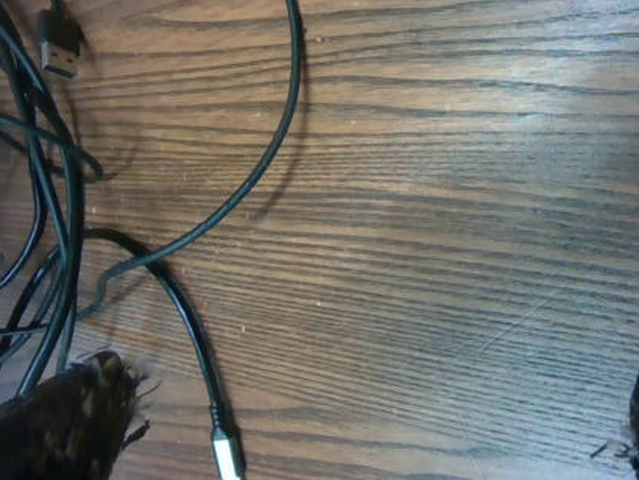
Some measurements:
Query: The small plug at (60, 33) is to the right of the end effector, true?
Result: No
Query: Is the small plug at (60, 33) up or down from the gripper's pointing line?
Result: up
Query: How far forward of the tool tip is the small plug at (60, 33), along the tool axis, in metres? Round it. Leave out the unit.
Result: 0.15
